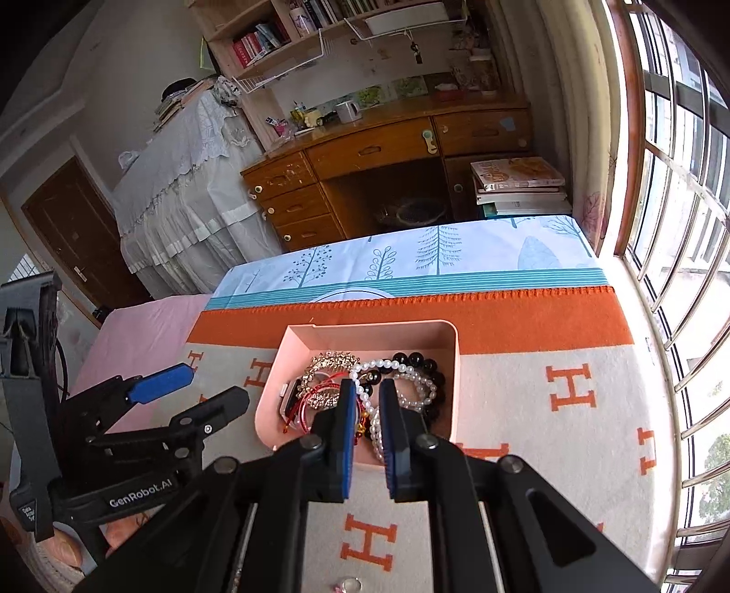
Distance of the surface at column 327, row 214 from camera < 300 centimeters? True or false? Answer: true
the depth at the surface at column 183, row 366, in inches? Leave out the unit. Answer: 7.4
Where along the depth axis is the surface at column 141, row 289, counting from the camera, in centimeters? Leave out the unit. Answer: 200.3
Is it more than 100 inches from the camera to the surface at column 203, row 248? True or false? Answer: false
